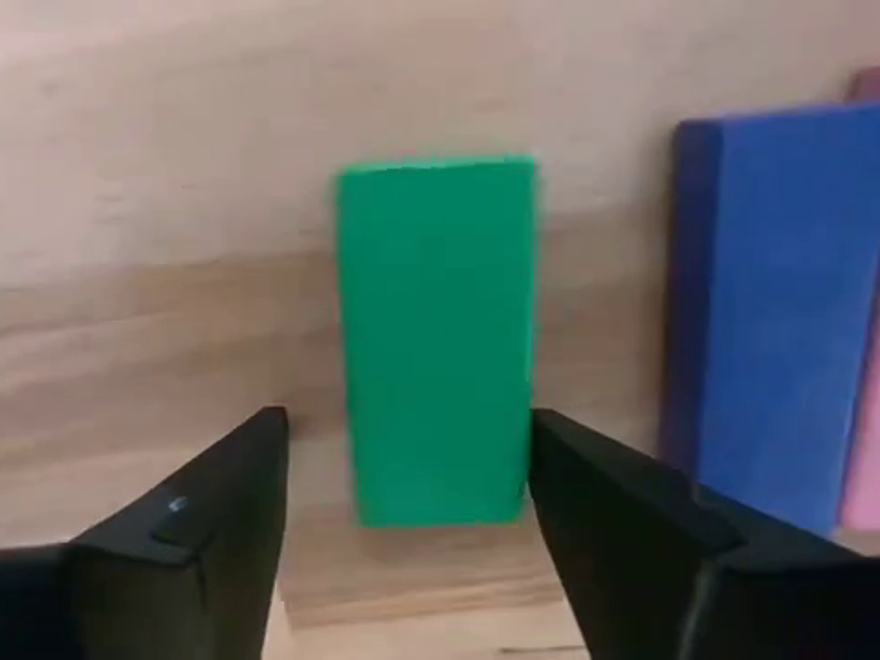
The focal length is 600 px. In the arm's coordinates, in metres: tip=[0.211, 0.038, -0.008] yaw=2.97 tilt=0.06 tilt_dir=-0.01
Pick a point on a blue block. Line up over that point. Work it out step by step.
Blue block: pixel (770, 314)
Where the gripper would land: (425, 430)
Offset right in the image: about 0.051 m
Offset up in the image: about 0.026 m
Image right, in the arm's axes = (cos(yaw), sin(yaw)) = (cos(2.97), sin(2.97)) = (-0.985, 0.171)
Image up, in the arm's axes = (-sin(yaw), cos(yaw)) = (-0.171, -0.985)
Move = offset right * image right + offset up * image up = 0.051 * (-0.985, 0.171) + 0.026 * (-0.171, -0.985) = (-0.055, -0.017) m
Goal = tip + move = (0.211, 0.038) + (-0.055, -0.017) = (0.156, 0.021) m
Length of the move = sqrt((-0.055)^2 + (-0.017)^2) = 0.058 m
Lined up before the move (within 0.02 m)? 0.058 >= 0.02, so no
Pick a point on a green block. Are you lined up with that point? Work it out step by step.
Green block: pixel (435, 340)
Where the gripper would land: (425, 430)
Offset right in the image: about 0.000 m
Offset up in the image: about 0.022 m
Image right, in the arm's axes = (cos(yaw), sin(yaw)) = (cos(2.97), sin(2.97)) = (-0.985, 0.171)
Image up, in the arm's axes = (-sin(yaw), cos(yaw)) = (-0.171, -0.985)
Move = offset right * image right + offset up * image up = 0.000 * (-0.985, 0.171) + 0.022 * (-0.171, -0.985) = (-0.004, -0.022) m
Goal = tip + move = (0.211, 0.038) + (-0.004, -0.022) = (0.207, 0.016) m
Length of the move = sqrt((-0.004)^2 + (-0.022)^2) = 0.022 m
Lined up (within 0.02 m)? 0.022 >= 0.02, so no
